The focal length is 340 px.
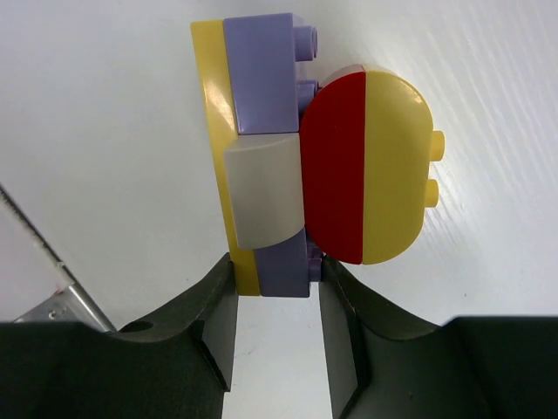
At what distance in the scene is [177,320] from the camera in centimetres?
8.1

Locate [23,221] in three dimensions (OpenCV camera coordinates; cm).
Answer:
(-19.6, 0.6, 25.5)

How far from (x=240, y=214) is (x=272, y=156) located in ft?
0.062

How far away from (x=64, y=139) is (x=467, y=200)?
26.1 centimetres

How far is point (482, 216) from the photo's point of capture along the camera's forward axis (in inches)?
7.96

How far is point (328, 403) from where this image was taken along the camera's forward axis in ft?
0.867

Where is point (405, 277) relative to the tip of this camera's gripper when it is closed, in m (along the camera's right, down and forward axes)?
(0.081, 0.020, 0.073)

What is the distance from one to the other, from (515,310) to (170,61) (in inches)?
10.41

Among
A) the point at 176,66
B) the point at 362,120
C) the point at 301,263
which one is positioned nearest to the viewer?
the point at 362,120

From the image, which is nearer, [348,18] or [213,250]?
[348,18]

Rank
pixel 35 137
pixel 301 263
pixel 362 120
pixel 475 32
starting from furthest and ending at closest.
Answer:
1. pixel 35 137
2. pixel 475 32
3. pixel 301 263
4. pixel 362 120

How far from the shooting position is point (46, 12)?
0.204 meters

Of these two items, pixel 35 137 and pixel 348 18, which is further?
pixel 35 137

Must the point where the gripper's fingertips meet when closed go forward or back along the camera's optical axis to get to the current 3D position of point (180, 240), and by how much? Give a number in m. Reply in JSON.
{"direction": "forward", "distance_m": 0.090}

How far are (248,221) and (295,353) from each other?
0.186 meters

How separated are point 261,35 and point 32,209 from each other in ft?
0.805

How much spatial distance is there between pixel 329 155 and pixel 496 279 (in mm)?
173

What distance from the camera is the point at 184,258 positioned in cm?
24.3

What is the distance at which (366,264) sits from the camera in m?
0.117

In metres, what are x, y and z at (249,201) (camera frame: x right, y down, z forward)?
(-0.010, -0.004, 0.098)

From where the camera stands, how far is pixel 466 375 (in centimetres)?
3.6

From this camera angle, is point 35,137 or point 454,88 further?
point 35,137

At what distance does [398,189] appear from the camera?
10.4 cm

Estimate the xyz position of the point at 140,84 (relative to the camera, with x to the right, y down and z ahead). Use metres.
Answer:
(-0.089, -0.079, 0.209)

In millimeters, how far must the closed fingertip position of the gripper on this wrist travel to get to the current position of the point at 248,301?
108

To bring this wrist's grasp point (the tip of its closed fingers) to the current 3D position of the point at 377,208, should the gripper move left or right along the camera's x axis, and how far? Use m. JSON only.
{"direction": "right", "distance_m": 0.032}

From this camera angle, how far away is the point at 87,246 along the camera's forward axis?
0.831 ft
